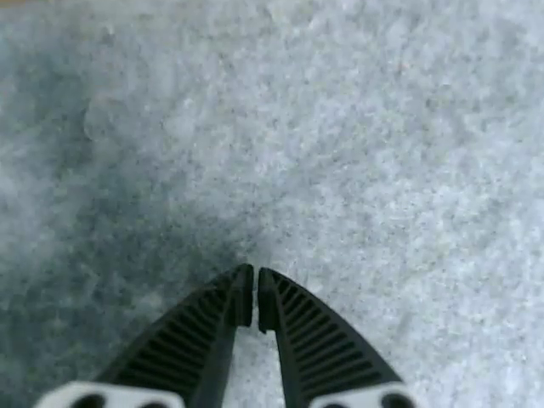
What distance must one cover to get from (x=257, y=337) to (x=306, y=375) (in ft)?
0.174

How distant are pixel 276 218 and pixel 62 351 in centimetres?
8.7

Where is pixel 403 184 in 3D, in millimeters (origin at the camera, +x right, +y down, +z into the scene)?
(45, -8, 144)

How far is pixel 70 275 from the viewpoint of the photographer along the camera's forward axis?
5.34 inches

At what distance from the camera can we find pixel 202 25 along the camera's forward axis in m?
0.153

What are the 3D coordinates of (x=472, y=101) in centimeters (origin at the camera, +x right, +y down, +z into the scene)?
(7.3, -4.0, 14.9)

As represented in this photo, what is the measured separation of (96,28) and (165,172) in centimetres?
6.6

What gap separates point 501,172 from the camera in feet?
0.474

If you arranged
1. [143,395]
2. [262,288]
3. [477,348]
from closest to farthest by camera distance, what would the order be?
[143,395]
[262,288]
[477,348]

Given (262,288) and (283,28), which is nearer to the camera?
(262,288)

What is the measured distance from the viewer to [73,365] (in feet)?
0.430

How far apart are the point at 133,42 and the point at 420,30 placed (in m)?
0.114

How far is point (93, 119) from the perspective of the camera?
0.478 ft

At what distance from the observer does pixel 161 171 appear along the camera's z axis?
0.143 m

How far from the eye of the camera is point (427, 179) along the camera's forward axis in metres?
0.144

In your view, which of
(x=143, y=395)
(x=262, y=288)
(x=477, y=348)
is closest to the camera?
(x=143, y=395)

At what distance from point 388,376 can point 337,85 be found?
10.7cm

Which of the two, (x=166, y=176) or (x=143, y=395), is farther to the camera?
(x=166, y=176)

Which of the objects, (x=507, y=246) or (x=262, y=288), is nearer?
(x=262, y=288)

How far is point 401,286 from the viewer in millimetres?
139

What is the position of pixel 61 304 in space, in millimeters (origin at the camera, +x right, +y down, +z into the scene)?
(-77, 35, 134)

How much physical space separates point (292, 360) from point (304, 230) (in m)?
0.060

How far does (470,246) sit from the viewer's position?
141 mm
